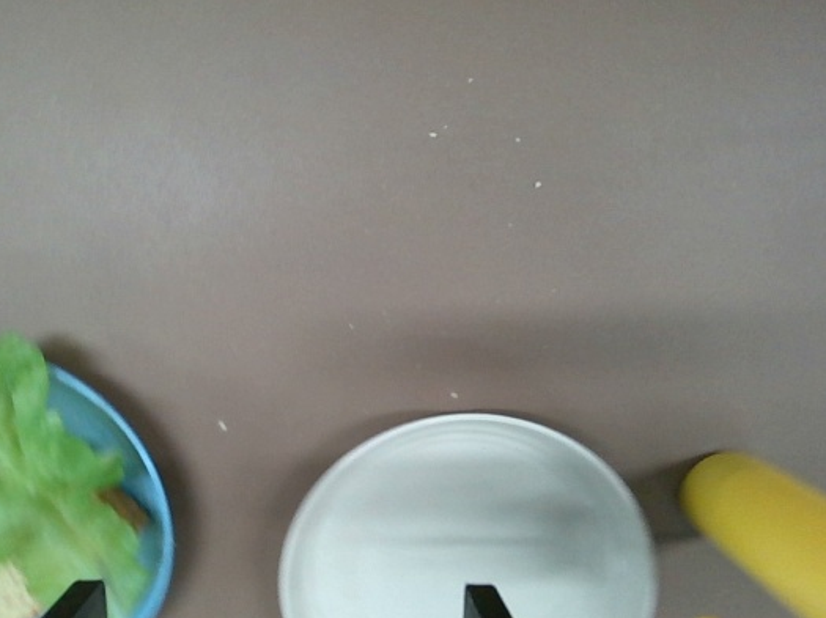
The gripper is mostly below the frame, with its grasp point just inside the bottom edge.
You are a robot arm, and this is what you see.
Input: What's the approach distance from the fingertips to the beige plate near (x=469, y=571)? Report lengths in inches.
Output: 6.6 inches
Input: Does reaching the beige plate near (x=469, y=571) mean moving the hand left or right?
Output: right
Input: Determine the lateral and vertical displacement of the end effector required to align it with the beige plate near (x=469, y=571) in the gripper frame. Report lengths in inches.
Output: 3.5 inches to the right, 2.7 inches down
